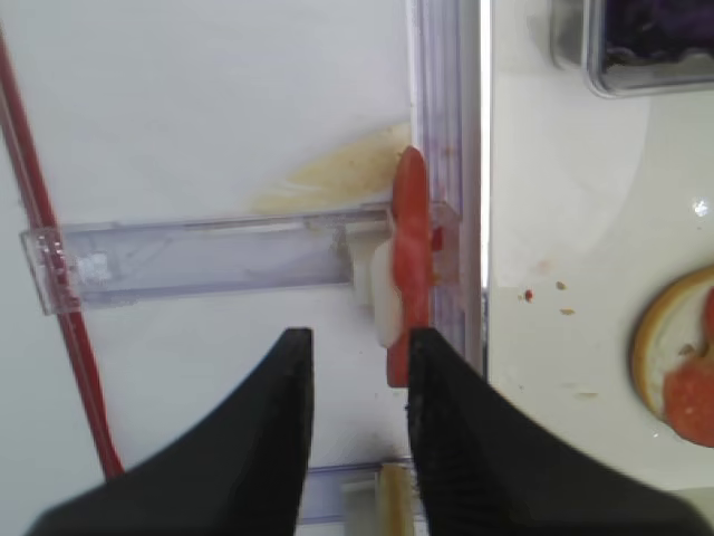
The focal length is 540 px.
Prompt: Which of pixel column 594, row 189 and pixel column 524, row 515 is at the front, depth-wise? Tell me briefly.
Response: It looks like pixel column 524, row 515 is nearer.

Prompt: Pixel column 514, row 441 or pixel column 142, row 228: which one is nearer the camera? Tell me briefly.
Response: Pretty sure it's pixel column 514, row 441.

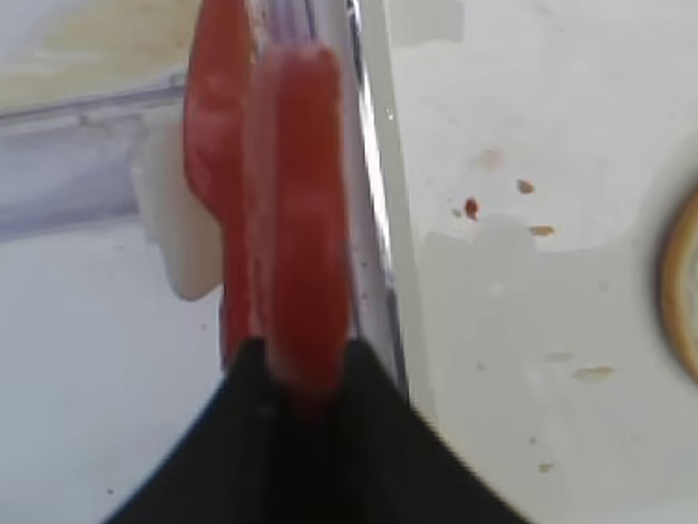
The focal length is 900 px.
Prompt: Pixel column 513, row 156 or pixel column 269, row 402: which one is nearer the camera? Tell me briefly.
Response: Pretty sure it's pixel column 269, row 402.

